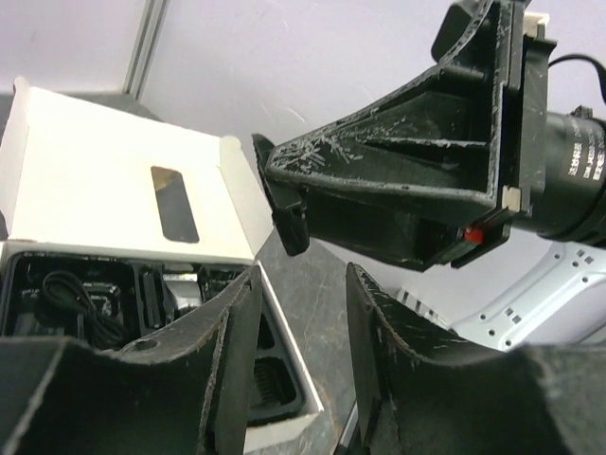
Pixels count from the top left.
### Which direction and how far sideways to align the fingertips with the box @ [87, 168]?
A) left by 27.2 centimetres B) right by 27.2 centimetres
A

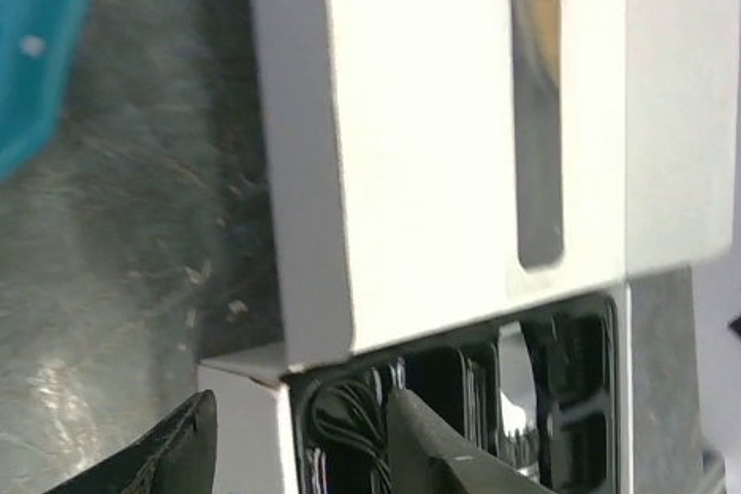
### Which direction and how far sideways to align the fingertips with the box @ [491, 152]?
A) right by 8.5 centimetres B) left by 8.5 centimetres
A

